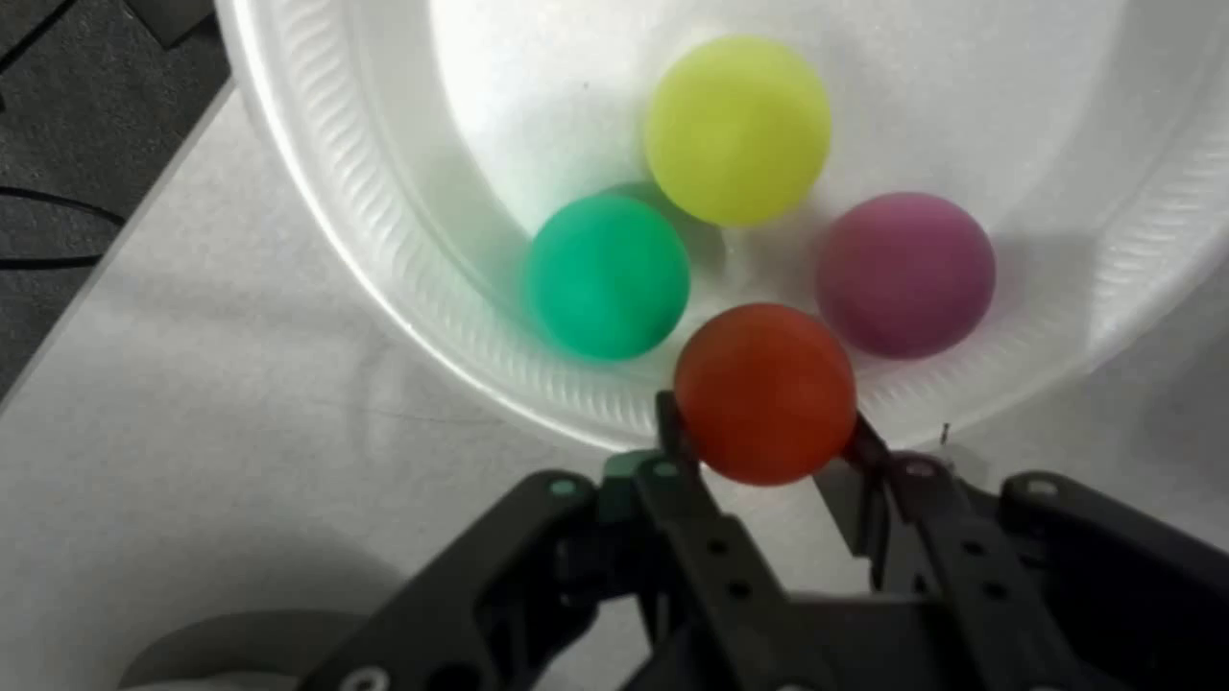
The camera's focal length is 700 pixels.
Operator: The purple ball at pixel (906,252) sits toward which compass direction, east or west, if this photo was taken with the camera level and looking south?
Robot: West.
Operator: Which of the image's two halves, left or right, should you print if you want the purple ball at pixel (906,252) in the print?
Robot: Right.
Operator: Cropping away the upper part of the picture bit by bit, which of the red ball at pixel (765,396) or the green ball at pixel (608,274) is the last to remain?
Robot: The red ball.
